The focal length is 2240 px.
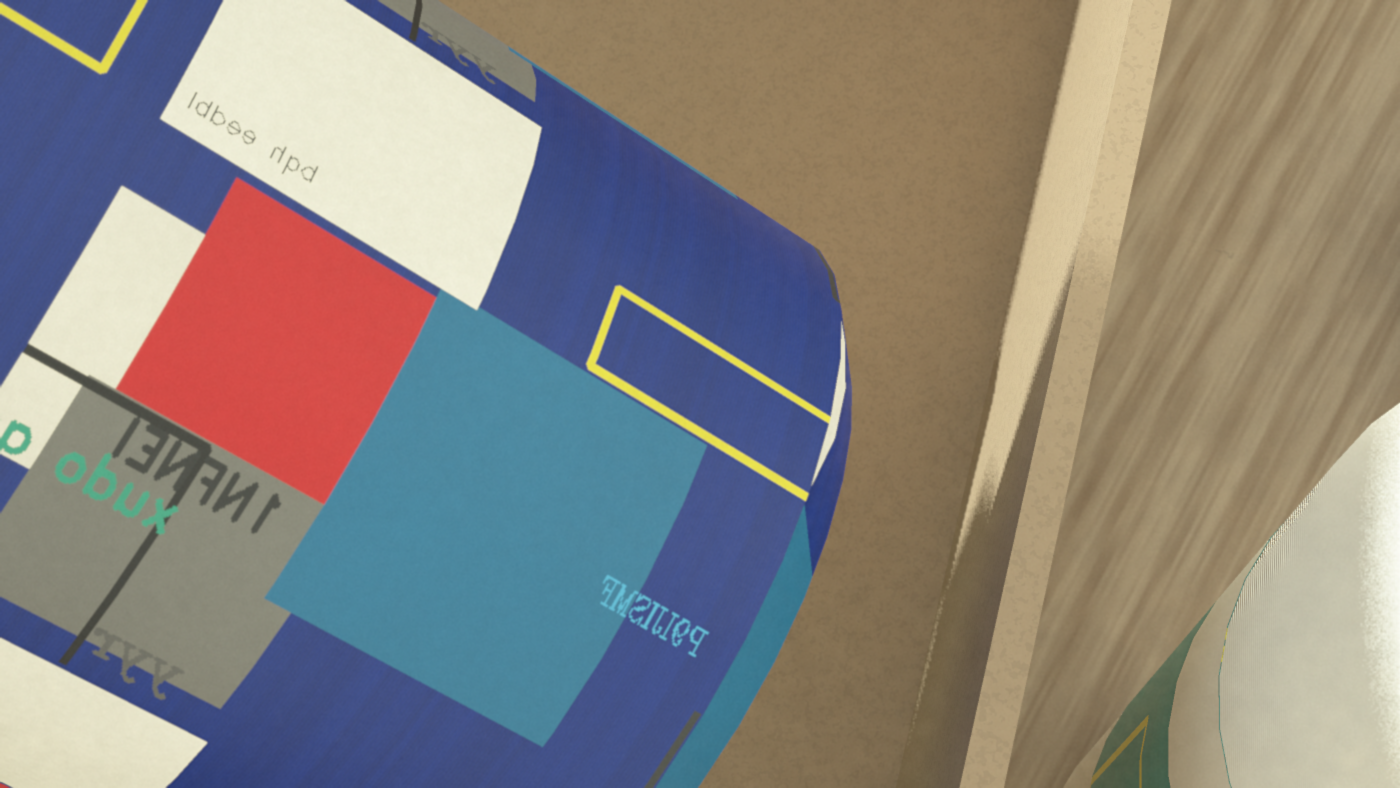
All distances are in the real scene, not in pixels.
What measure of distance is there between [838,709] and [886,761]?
1.0 cm

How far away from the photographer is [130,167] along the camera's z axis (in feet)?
0.55

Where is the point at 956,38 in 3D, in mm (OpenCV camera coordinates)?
(43, -59, 372)

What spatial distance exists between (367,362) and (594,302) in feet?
0.07

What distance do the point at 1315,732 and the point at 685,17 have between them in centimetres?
21.0

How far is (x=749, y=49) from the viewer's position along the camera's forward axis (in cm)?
37.0

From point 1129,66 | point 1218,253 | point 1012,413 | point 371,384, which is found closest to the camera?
point 371,384

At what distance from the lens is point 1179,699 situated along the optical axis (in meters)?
0.24

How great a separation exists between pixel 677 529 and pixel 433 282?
0.03 meters

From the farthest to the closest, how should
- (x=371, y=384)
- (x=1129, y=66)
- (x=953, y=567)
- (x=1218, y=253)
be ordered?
(x=1218, y=253) > (x=953, y=567) > (x=1129, y=66) > (x=371, y=384)

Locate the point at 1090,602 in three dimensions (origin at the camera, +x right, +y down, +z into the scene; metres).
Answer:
(0.059, 0.032, 0.341)

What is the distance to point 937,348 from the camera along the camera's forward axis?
1.155 ft

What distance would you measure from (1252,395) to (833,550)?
0.07 meters

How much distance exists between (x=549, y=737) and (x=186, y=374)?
0.136ft

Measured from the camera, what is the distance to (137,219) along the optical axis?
0.545 feet

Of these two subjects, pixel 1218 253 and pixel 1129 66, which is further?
pixel 1218 253

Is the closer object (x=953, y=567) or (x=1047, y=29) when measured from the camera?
(x=953, y=567)

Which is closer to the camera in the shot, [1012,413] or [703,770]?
[703,770]

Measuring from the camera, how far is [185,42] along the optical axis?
0.17 meters

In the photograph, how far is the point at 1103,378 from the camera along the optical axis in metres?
0.35

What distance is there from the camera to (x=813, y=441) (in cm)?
19.1

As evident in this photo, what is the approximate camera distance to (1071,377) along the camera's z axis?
225 mm

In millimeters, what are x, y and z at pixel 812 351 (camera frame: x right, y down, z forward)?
(10, -4, 196)
